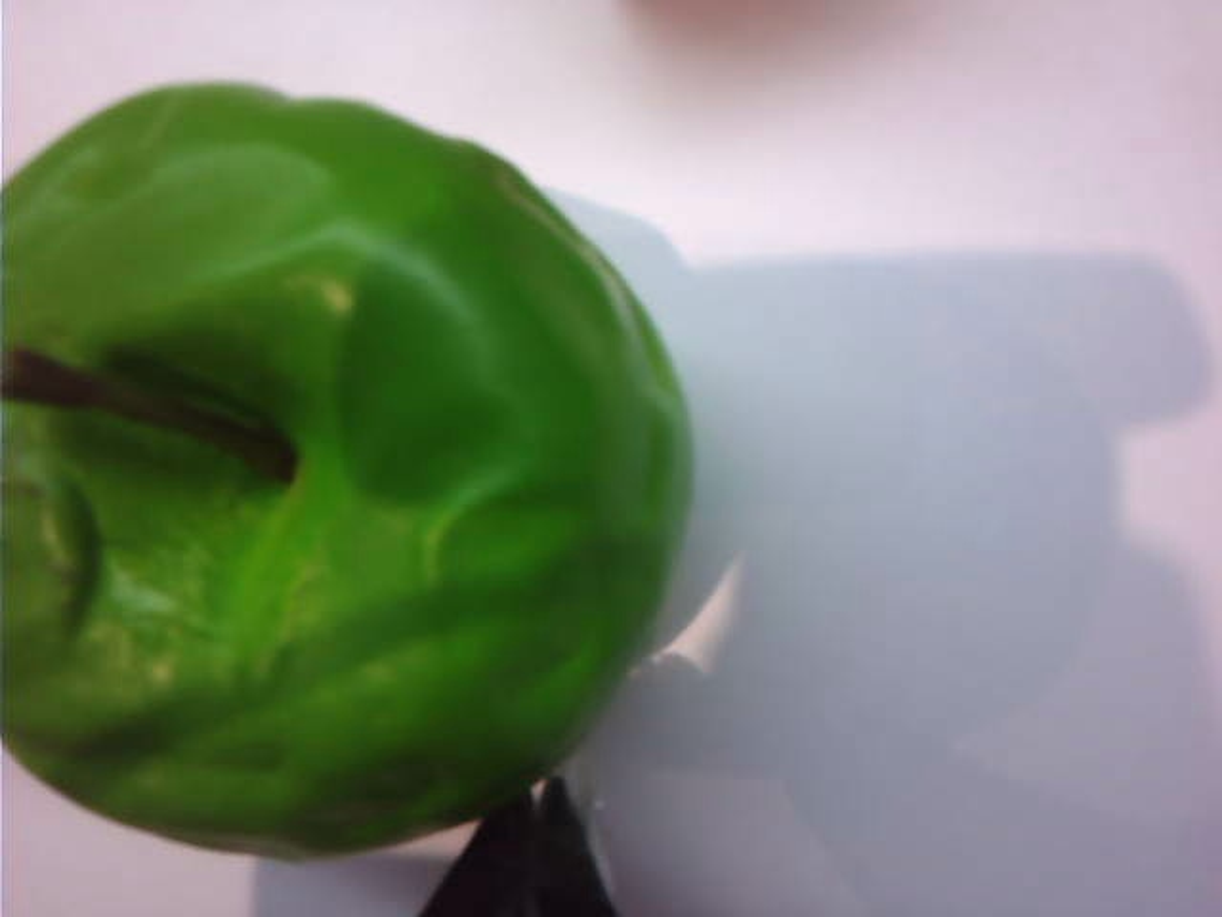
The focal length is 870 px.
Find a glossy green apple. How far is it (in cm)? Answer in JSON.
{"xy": [325, 478], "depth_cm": 6.6}
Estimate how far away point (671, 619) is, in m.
0.133
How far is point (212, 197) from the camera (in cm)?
6.7
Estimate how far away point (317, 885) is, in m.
0.140
